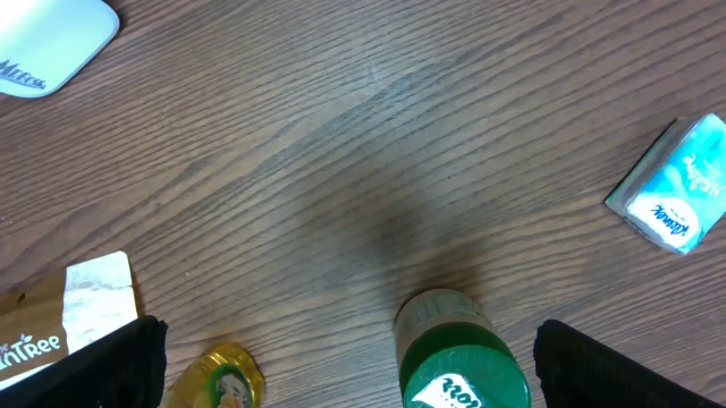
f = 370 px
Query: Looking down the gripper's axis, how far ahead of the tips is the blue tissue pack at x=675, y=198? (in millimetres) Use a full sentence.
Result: To be level with the blue tissue pack at x=675, y=198, the gripper must still advance 134 millimetres.
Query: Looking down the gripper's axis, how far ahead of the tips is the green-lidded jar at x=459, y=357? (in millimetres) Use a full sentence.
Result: To be level with the green-lidded jar at x=459, y=357, the gripper must still advance 61 millimetres.
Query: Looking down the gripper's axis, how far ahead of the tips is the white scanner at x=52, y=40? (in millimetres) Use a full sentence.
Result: To be level with the white scanner at x=52, y=40, the gripper must still advance 171 millimetres.
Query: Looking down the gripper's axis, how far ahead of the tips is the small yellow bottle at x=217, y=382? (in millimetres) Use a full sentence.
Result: To be level with the small yellow bottle at x=217, y=382, the gripper must still advance 93 millimetres.
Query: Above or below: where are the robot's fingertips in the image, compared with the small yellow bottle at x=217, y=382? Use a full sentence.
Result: In the image, the robot's fingertips are above the small yellow bottle at x=217, y=382.
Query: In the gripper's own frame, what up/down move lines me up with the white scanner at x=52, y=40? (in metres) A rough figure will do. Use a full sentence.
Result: The gripper's vertical error to the white scanner at x=52, y=40, expressed in its own frame, is 0.07 metres up.
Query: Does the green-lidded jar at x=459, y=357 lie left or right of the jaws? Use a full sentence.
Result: The side of the gripper that the green-lidded jar at x=459, y=357 is on is the right.
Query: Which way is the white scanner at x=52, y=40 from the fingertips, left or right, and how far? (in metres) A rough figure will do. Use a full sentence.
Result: The arm's lateral step to align the jaws with the white scanner at x=52, y=40 is 0.19 metres to the left.
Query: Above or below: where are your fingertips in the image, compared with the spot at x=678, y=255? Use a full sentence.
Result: The fingertips appear below the spot at x=678, y=255 in the image.
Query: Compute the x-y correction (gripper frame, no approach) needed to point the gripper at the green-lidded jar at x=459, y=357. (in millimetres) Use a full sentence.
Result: Aligning the claw with the green-lidded jar at x=459, y=357 in the gripper frame takes 49 millimetres to the right and 74 millimetres down.
